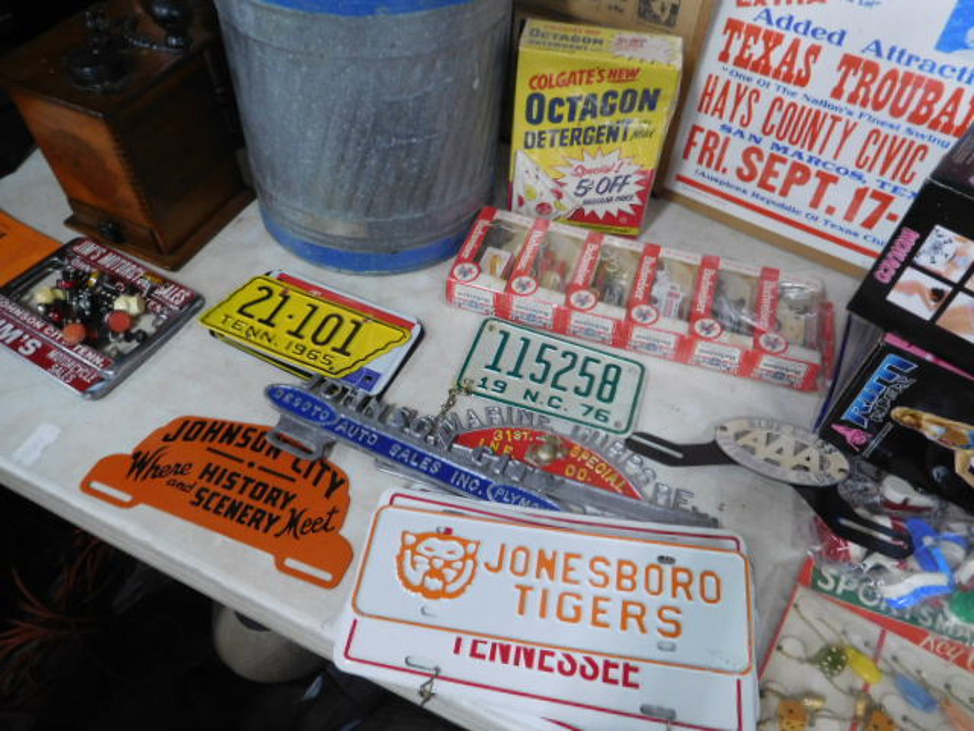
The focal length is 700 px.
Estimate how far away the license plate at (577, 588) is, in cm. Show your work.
Opposite edges: (361, 565), (750, 616)
Real span ≈ 31.1 cm
Span in the image = √((750 − 361)² + (616 − 565)²) = 392 px
Depth = focal length × real span / span in the image = 700 × 31.1 / 392 = 55.5 cm
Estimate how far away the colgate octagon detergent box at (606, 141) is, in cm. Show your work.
Opposite edges: (603, 27), (580, 225)
Real span ≈ 22.2 cm
Span in the image = √((603 − 580)² + (225 − 27)²) = 199 px
Depth = focal length × real span / span in the image = 700 × 22.2 / 199 = 78.1 cm
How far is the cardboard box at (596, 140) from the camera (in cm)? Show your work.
Opposite edges: (602, 26), (578, 225)
Real span ≈ 22.2 cm
Span in the image = √((602 − 578)² + (225 − 26)²) = 200 px
Depth = focal length × real span / span in the image = 700 × 22.2 / 200 = 77.7 cm
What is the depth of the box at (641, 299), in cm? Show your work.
Opposite edges: (456, 256), (835, 343)
Real span ≈ 41.6 cm
Span in the image = √((835 − 456)² + (343 − 256)²) = 389 px
Depth = focal length × real span / span in the image = 700 × 41.6 / 389 = 74.9 cm
